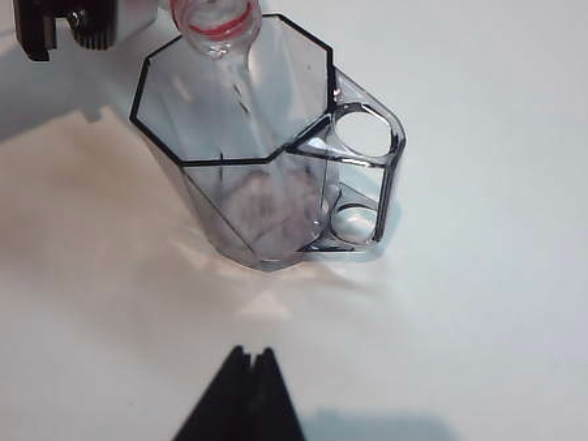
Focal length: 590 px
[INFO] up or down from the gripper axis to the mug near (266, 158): down
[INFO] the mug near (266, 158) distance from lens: 0.206 m
